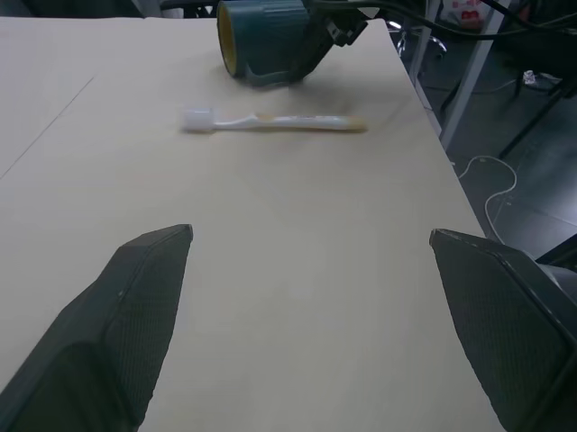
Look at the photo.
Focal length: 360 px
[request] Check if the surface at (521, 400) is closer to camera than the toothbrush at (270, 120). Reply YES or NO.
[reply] YES.
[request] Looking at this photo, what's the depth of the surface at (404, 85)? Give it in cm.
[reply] 42.3 cm.
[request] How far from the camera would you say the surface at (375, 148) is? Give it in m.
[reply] 0.339 m.
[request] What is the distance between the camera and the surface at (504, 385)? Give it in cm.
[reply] 7.0 cm.
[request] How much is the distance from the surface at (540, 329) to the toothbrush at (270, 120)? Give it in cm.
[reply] 32.5 cm.
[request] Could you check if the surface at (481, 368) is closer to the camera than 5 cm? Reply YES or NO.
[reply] NO.
